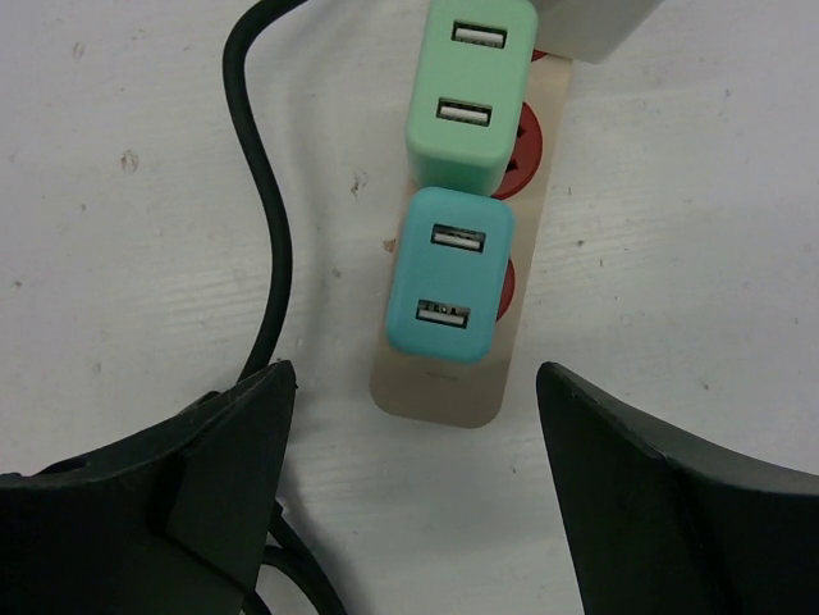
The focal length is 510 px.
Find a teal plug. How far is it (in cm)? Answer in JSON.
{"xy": [448, 277], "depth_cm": 12.1}
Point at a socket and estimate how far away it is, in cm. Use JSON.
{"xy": [435, 395], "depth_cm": 18.0}
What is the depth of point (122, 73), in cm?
19.3
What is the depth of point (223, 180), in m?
0.20
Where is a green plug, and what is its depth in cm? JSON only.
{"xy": [467, 90], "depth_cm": 11.7}
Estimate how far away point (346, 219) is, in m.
0.20
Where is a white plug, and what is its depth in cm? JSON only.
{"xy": [595, 24], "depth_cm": 15.0}
